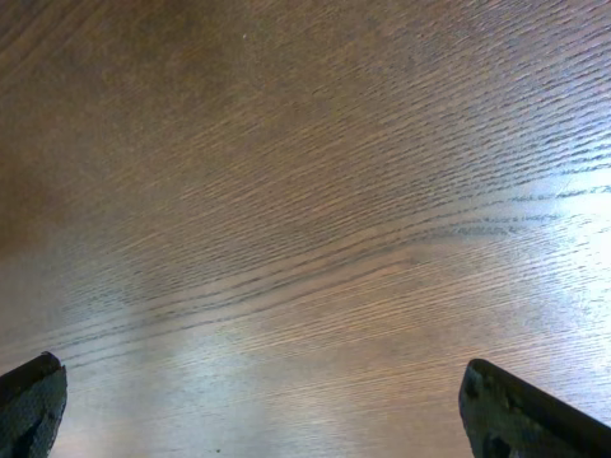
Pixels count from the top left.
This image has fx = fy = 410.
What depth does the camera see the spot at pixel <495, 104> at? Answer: 170 mm.
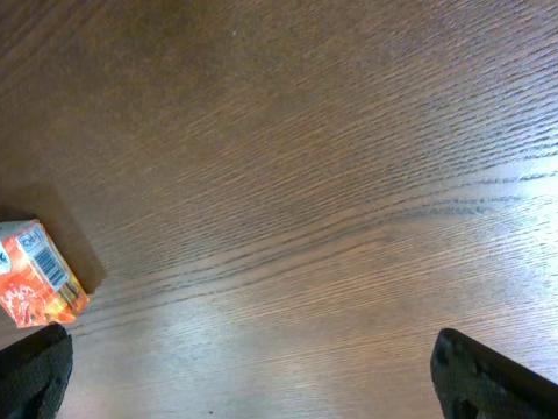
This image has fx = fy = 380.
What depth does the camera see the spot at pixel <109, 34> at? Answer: 173 mm.
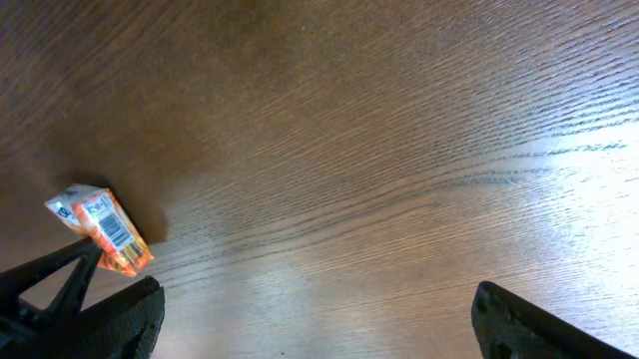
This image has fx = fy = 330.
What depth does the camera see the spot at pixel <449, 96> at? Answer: 169 mm.
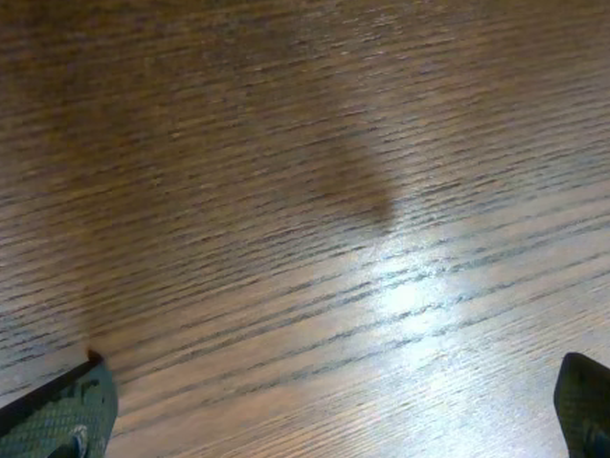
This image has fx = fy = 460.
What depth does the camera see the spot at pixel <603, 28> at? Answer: 101 mm.
